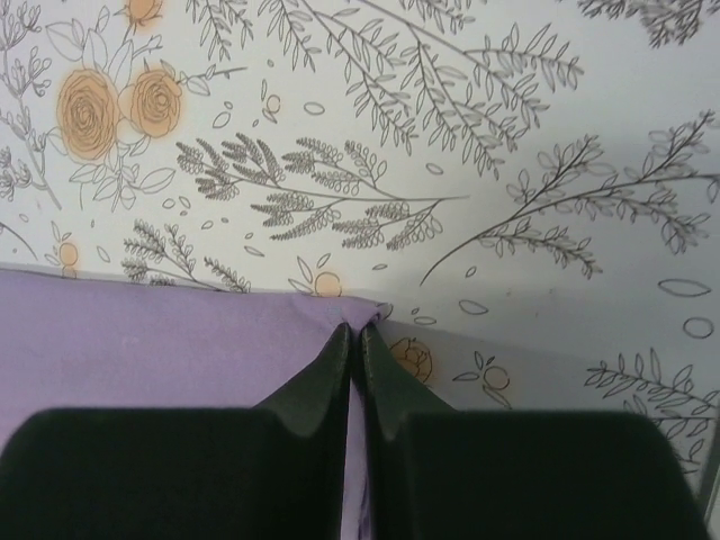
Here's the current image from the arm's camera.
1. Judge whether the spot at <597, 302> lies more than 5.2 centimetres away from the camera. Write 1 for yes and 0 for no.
1
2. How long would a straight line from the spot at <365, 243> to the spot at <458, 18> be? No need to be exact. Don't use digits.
Seven centimetres.
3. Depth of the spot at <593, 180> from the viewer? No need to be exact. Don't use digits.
Twelve centimetres.
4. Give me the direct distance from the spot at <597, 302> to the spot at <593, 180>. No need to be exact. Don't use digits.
Three centimetres.
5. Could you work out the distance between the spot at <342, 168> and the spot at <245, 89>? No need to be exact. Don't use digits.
Five centimetres.
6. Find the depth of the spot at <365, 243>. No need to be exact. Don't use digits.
Fifteen centimetres.
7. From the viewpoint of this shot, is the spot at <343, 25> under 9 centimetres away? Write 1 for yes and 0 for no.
0
